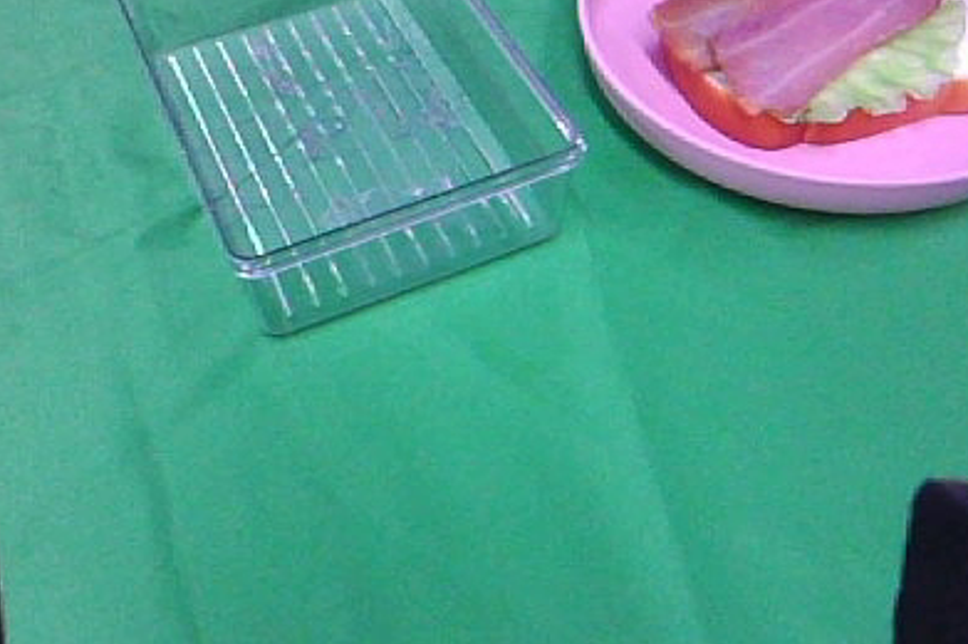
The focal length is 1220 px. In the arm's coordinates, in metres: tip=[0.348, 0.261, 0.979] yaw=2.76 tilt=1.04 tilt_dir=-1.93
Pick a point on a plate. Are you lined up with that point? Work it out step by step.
Plate: pixel (942, 159)
Where the gripper would land if lowered vertically: below the picture
Offset right in the picture ~ 0.192 m
Offset up in the picture ~ 0.276 m
Picture right, in the arm's axes = (cos(yaw), sin(yaw)) = (cos(2.76), sin(2.76)) = (-0.928, 0.372)
Picture up, in the arm's axes = (-sin(yaw), cos(yaw)) = (-0.372, -0.928)
Move = offset right * picture right + offset up * picture up = 0.192 * (-0.928, 0.372) + 0.276 * (-0.372, -0.928) = (-0.281, -0.185) m
Target = tip + move = (0.348, 0.261) + (-0.281, -0.185) = (0.067, 0.076) m
Length of the move = sqrt((-0.281)**2 + (-0.185)**2) = 0.336 m
Lined up (within 0.02 m)? 0.336 >= 0.02, so no
